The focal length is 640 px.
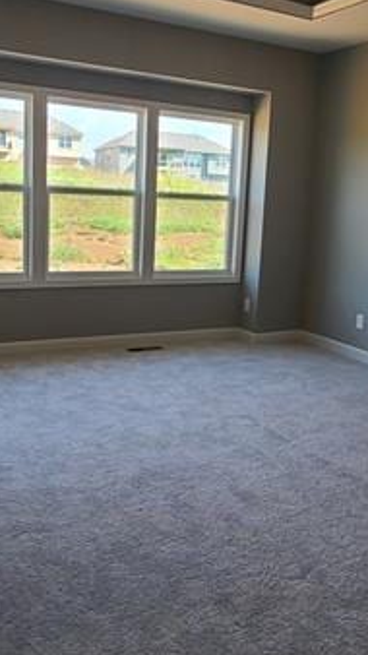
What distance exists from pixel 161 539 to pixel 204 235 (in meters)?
3.84

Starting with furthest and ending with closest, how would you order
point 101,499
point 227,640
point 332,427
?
point 332,427 → point 101,499 → point 227,640

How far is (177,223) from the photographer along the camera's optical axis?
19.2ft

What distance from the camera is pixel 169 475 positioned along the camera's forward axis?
10.5 feet

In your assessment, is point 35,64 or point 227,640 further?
point 35,64

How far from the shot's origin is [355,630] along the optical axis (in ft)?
7.09

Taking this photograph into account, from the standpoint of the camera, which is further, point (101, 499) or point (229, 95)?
point (229, 95)

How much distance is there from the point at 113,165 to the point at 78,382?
1990 mm

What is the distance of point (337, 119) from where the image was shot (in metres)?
5.75

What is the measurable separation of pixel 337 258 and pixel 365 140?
107cm

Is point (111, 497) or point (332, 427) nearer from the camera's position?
point (111, 497)

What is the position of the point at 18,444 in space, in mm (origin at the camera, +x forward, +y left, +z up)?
(3481, 895, -626)

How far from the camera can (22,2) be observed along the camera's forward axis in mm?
4564

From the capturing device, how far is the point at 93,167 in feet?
17.6

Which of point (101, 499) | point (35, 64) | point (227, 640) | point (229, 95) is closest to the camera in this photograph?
point (227, 640)

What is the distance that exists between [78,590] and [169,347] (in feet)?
11.6

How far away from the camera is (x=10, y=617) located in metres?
2.14

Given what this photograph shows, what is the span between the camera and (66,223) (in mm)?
5328

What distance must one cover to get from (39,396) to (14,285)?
1.29m

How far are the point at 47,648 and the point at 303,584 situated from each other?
944 millimetres

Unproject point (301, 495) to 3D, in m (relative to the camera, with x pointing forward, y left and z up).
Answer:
(3.08, -0.56, -0.79)

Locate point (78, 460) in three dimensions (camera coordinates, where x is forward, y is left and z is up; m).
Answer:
(3.33, 0.55, -0.68)

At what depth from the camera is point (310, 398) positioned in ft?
14.9
